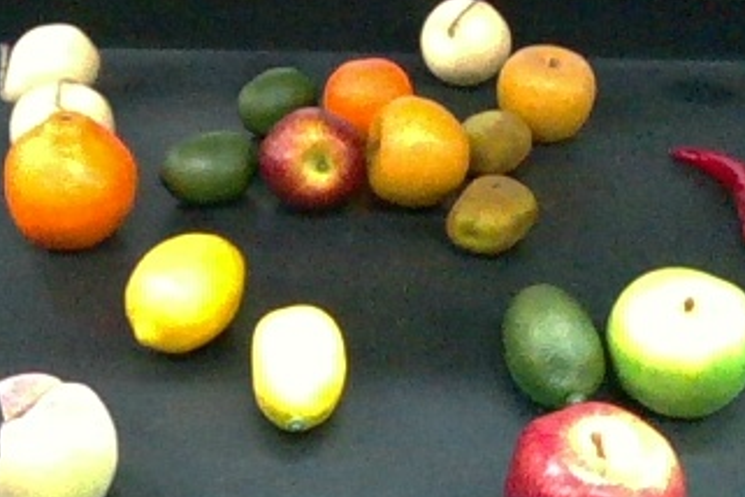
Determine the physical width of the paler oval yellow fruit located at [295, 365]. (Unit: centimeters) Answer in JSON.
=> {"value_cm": 5.6}
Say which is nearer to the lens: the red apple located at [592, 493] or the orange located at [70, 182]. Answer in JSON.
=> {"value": "red apple"}
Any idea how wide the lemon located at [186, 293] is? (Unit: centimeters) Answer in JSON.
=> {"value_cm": 7.7}
